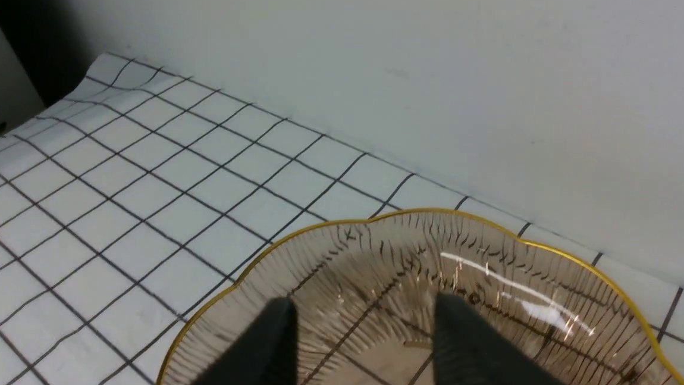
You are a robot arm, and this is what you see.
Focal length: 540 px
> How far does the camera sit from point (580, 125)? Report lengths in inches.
Approx. 12.3 in
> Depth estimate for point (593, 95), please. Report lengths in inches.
Approx. 11.7 in
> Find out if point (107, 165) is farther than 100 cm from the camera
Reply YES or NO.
NO
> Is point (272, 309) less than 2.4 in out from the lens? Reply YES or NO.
NO
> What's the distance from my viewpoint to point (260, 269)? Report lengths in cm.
Approx. 32.6 cm
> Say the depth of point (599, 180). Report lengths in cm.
Approx. 32.6 cm
